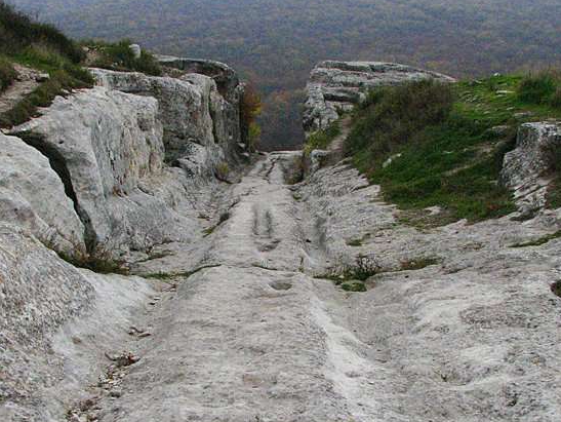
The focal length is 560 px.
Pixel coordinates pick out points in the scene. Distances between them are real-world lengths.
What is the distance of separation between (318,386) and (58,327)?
4439 mm

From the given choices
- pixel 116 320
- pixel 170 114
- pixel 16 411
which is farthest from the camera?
pixel 170 114

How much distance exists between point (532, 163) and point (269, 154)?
44.6m

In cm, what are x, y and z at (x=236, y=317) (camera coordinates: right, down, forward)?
(-82, 198, 1039)

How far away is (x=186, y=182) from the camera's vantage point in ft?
97.3

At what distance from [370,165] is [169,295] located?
14.9 m

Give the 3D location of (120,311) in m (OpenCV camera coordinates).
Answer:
(-3.20, 2.01, 11.16)

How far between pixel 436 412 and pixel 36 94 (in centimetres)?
1561

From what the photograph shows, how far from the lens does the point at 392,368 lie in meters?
8.76

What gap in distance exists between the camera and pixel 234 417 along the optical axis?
22.4 ft

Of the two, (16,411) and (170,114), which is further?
(170,114)

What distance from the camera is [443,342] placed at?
906cm

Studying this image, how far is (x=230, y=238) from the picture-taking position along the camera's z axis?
57.3 ft

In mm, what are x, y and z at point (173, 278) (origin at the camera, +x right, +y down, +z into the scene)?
(-2805, 1784, 14751)

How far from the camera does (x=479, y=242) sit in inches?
540

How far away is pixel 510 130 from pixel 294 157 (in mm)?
30964

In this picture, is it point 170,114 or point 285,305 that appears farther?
point 170,114

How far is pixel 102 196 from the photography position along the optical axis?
1698 cm

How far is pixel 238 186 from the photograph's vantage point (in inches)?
1342

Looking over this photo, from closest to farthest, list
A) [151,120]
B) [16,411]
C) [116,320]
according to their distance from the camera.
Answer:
[16,411] → [116,320] → [151,120]

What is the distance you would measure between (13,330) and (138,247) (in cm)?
1023

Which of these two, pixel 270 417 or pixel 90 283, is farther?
pixel 90 283

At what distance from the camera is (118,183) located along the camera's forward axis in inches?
808
